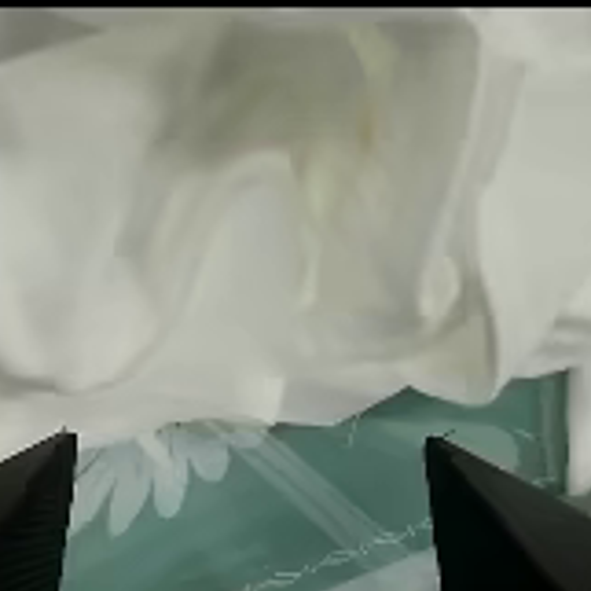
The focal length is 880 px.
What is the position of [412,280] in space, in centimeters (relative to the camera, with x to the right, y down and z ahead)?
(4.4, -0.5, 33.3)

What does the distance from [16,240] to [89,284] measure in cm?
2.7

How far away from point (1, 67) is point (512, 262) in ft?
0.77

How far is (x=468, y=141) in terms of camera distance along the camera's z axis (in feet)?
1.04

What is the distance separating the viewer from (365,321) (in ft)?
1.07

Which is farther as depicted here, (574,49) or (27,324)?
(574,49)

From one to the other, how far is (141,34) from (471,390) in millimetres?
235

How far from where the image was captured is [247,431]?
12.15 inches

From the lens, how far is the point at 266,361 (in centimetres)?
30.0

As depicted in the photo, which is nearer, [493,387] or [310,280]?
[310,280]

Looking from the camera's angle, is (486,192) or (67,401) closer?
(67,401)

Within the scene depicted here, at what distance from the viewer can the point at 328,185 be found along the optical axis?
283 millimetres

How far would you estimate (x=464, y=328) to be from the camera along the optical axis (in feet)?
1.21

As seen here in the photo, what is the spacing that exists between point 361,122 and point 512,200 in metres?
0.10

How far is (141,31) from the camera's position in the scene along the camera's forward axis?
0.716ft

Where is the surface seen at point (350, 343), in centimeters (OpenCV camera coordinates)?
(2.0, 1.8, 32.6)

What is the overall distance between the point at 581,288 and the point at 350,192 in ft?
0.56

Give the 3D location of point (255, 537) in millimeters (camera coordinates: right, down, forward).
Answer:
(-16, 94, 338)

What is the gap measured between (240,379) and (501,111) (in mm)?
133

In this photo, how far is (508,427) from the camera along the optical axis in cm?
43.4

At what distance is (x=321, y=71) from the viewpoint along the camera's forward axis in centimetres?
26.1
